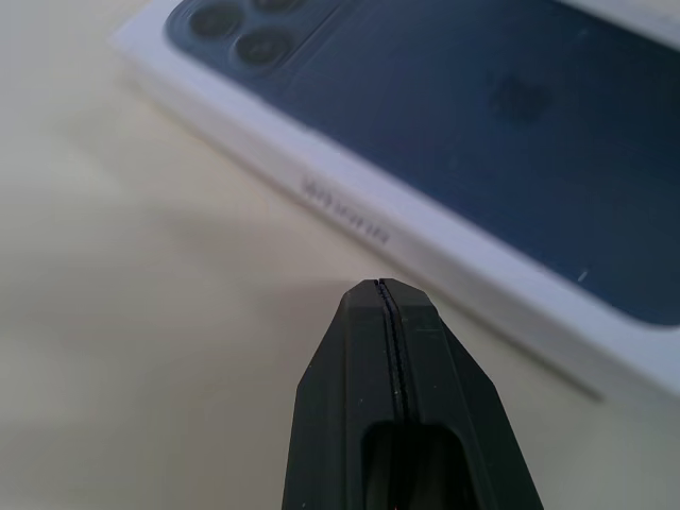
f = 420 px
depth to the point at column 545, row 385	0.107 m
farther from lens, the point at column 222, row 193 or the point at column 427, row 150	the point at column 222, row 193
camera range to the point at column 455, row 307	0.108 m
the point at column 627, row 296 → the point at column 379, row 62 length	0.079 m
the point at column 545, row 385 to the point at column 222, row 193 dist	0.104 m
